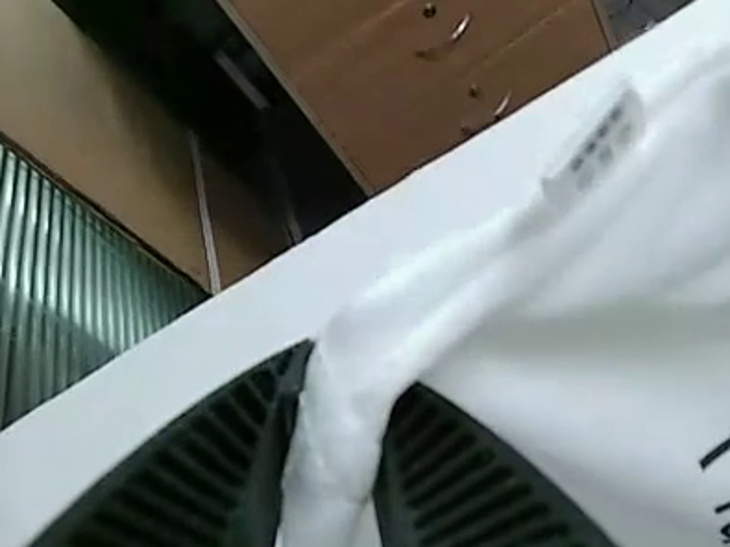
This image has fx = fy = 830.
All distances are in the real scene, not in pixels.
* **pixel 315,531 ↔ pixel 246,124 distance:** 2.38 m
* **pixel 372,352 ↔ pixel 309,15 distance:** 1.53 m
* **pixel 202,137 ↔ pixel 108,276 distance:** 0.90 m
